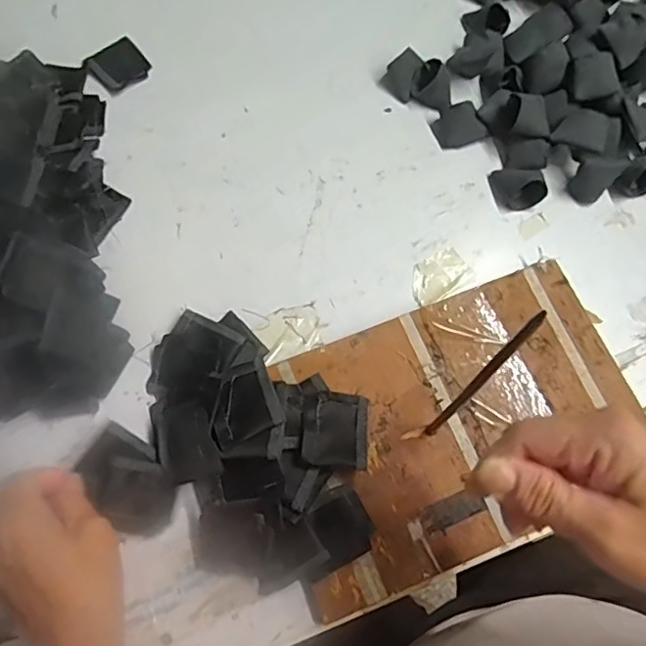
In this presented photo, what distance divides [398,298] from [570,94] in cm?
24.1

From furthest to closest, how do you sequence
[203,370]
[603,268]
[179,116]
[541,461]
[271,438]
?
[179,116]
[603,268]
[203,370]
[271,438]
[541,461]

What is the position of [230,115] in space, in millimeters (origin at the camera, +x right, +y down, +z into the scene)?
(-85, -191, 518)

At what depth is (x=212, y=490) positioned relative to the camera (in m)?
0.386

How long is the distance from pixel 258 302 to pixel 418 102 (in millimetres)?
244

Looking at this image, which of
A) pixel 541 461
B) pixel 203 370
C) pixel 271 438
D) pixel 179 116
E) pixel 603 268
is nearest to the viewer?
pixel 541 461

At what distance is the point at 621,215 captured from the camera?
490 millimetres

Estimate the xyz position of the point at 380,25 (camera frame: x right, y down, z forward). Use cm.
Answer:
(5.6, -29.2, 55.2)

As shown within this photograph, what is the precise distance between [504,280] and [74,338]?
1.101ft

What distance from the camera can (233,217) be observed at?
48.3 cm

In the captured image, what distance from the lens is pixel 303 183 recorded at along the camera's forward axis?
492 millimetres

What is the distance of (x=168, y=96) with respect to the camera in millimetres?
526

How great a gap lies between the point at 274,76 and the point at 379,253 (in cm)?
20.7

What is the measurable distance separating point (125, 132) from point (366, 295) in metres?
0.266

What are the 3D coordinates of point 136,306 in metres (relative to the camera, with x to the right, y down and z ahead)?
(-0.149, -0.013, 0.450)

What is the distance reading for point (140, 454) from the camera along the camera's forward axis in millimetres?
394

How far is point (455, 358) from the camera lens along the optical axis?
431 mm

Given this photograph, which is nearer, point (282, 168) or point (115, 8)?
point (282, 168)

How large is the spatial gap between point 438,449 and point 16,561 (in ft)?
0.896

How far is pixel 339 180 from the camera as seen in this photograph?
495mm

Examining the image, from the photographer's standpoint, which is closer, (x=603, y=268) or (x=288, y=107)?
(x=603, y=268)

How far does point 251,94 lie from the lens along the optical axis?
0.527 metres

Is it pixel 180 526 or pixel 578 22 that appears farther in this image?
pixel 578 22
